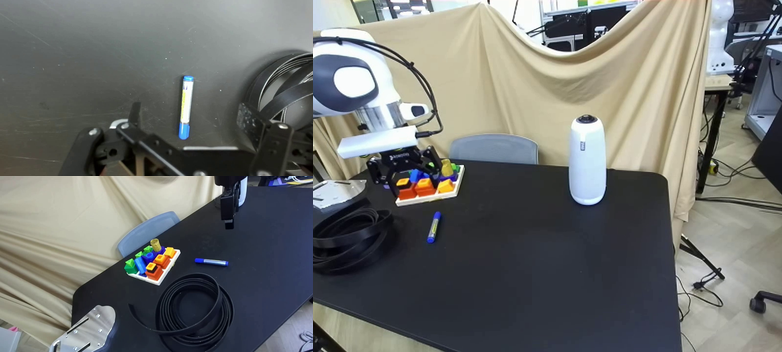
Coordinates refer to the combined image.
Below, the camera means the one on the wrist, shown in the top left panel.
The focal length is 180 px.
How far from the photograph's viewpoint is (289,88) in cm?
27.8

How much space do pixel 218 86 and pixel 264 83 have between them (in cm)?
7.5

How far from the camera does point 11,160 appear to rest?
1.278ft

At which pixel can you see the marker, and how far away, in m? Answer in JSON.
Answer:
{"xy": [186, 102], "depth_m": 0.331}

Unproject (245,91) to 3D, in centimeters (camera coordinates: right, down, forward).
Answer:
(16.9, 0.6, 34.4)

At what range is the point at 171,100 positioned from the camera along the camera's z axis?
0.349 meters

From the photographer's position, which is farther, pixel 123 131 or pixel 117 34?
pixel 117 34

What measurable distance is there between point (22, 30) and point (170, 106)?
0.961 ft

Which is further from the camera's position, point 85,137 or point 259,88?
point 259,88

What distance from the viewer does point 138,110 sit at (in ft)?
0.454

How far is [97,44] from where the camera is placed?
0.316m

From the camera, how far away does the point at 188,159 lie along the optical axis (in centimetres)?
7.7

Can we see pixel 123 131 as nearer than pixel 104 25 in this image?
Yes

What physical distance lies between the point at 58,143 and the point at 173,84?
27.3cm

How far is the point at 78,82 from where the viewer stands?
0.337 metres

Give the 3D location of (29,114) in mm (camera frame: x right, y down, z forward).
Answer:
(-256, 52, 358)

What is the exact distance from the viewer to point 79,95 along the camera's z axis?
0.345 meters
